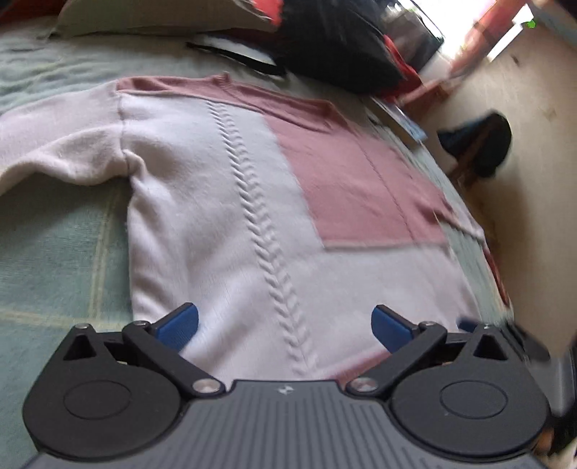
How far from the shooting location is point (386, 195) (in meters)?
0.353

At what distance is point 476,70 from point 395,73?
163.1cm

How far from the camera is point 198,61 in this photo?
13.41 inches

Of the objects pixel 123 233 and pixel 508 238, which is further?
pixel 508 238

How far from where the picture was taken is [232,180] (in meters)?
0.215

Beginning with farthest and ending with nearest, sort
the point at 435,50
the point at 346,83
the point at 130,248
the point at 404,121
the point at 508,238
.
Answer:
the point at 435,50
the point at 508,238
the point at 404,121
the point at 346,83
the point at 130,248

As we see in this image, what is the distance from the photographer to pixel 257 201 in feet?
0.713

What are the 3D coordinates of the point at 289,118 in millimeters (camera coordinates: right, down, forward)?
(5, -169, 337)

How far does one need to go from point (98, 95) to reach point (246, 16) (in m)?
0.393

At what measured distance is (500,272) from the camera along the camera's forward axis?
125.9 centimetres

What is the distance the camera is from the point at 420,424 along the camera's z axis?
43mm

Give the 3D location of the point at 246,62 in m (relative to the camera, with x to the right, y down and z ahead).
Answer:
(-0.071, -0.330, 0.407)

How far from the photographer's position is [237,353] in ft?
0.463

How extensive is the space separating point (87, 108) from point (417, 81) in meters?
1.071

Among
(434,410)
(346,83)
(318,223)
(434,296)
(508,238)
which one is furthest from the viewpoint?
(508,238)

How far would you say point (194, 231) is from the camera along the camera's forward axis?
172 mm

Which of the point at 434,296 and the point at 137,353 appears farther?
the point at 434,296

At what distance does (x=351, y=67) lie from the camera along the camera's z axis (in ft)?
1.667

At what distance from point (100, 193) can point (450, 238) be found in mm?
531

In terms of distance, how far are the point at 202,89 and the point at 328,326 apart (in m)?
0.297

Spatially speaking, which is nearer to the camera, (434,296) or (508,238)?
(434,296)

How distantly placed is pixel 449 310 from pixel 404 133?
565 mm

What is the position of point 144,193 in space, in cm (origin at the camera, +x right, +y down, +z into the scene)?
(-9.3, -3.2, 15.8)
